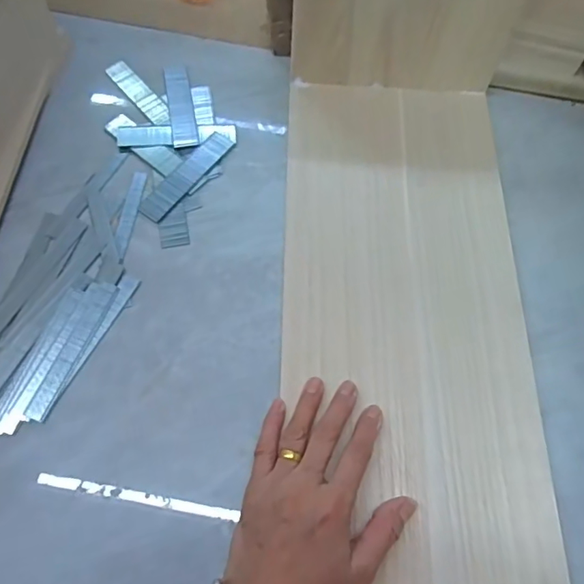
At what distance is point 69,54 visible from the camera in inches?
20.15

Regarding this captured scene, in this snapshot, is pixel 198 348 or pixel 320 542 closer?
pixel 320 542

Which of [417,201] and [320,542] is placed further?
[417,201]

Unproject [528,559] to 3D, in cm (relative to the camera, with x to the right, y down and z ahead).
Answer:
(15.8, 17.9, 34.0)

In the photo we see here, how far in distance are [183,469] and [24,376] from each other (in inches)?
5.50

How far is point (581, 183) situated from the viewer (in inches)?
19.26

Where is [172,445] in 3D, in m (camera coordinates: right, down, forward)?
(-0.087, 0.113, 0.374)

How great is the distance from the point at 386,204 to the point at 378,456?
0.722 ft

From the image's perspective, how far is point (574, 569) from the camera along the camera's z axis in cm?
34.0

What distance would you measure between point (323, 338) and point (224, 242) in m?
0.121

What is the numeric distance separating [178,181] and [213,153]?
44 millimetres

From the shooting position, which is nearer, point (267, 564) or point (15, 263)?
point (267, 564)

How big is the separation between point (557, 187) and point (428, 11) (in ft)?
0.644

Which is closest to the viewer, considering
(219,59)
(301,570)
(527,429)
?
(301,570)

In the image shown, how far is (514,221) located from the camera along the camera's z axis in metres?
0.463

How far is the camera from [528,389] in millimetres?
392

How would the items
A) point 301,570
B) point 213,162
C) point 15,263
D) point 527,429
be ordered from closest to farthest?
1. point 301,570
2. point 527,429
3. point 15,263
4. point 213,162

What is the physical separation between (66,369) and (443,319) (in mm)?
296

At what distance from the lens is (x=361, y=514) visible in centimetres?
35.1

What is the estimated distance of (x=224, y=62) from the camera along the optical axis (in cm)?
54.4

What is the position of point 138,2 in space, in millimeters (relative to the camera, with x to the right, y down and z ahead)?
(-167, -313, 575)

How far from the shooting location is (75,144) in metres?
0.484

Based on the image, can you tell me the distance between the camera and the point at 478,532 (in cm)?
34.7
